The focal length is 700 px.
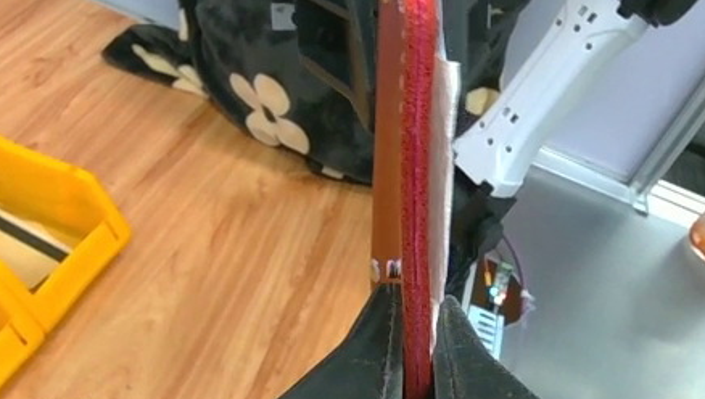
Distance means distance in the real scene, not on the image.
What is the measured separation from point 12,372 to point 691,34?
2.547ft

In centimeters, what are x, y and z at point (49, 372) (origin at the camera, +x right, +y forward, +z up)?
(-23.3, 56.1, -13.4)

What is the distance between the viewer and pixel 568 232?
33.19 inches

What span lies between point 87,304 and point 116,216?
0.257 feet

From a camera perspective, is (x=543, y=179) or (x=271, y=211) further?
(x=543, y=179)

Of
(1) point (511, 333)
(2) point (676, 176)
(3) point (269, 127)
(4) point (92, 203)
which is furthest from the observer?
(2) point (676, 176)

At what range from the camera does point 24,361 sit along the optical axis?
22.10 inches

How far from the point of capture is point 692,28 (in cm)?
79.1

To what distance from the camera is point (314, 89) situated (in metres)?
0.714

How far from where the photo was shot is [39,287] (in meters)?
0.596

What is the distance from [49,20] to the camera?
2.851ft

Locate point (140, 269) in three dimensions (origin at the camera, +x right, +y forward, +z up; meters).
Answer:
(-0.188, 0.648, -0.063)

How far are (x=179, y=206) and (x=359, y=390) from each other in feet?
2.127

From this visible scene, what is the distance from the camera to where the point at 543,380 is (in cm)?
67.1

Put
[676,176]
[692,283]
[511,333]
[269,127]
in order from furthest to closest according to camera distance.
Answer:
[676,176] → [692,283] → [269,127] → [511,333]

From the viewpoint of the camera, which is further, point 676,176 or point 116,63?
point 676,176

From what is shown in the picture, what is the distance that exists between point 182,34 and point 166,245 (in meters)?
0.279

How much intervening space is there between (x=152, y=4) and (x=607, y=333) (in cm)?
72.5

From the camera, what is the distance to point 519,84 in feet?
1.938

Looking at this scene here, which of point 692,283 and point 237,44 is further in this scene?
point 692,283

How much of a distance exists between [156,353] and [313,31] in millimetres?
433

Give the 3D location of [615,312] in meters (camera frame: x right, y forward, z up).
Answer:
(0.301, 0.765, -0.130)

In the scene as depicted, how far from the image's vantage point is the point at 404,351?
0.340 feet
